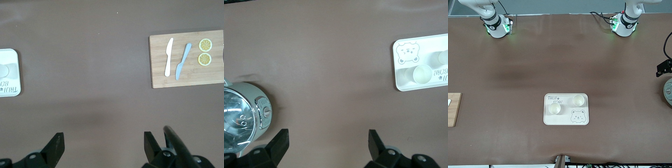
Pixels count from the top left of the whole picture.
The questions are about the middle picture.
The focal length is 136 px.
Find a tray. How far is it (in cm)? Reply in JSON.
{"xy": [403, 85], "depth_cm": 59.2}
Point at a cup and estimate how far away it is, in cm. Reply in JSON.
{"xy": [422, 73], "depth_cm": 51.7}
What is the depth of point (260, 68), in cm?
57.1
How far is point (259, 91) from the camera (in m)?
0.537
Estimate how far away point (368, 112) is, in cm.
60.5
